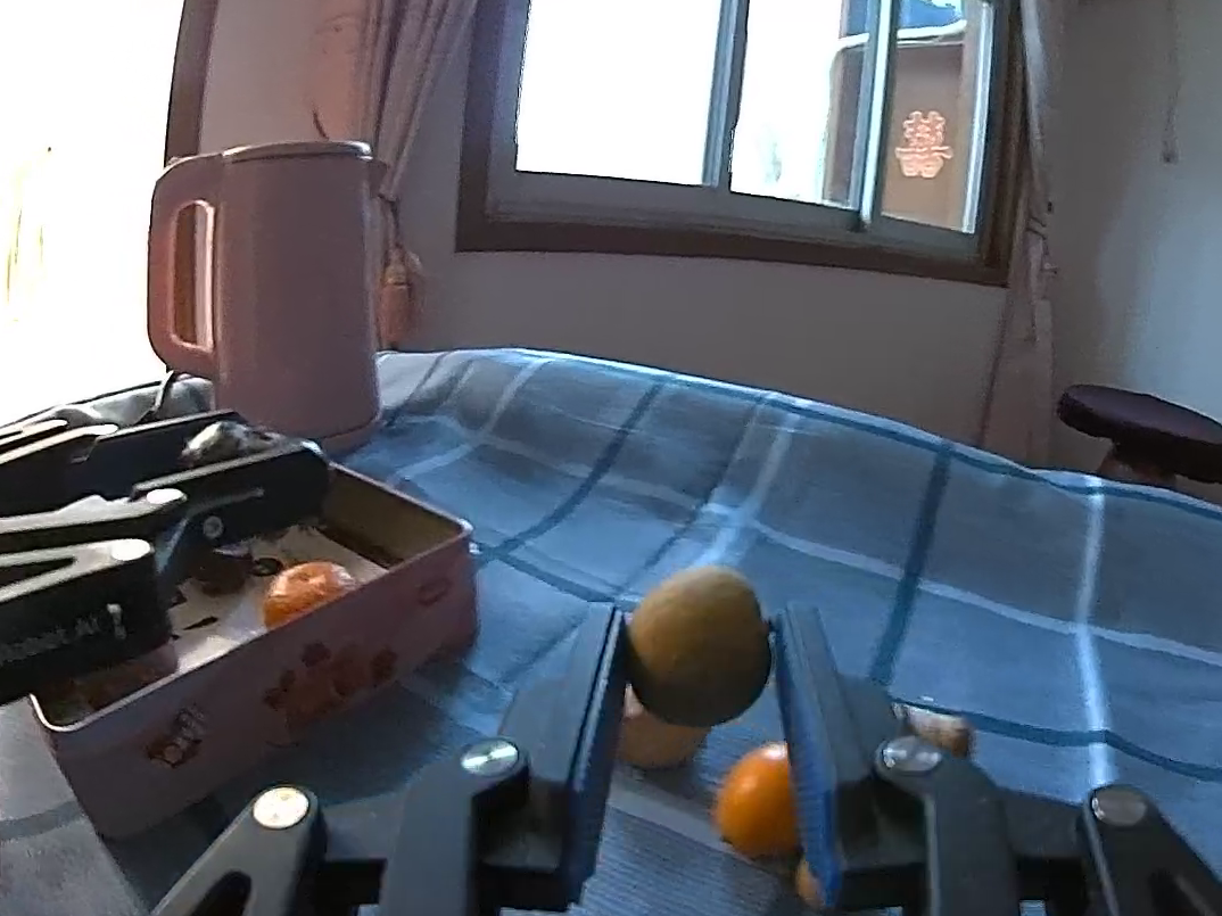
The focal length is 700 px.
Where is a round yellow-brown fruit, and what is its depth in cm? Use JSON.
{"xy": [699, 626], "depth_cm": 10.8}
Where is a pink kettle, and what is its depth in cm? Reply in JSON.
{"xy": [256, 252], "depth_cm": 40.5}
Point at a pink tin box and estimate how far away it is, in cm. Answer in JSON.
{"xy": [237, 688], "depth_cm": 18.5}
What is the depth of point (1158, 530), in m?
0.352
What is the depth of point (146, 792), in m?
0.150
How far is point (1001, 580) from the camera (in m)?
0.364
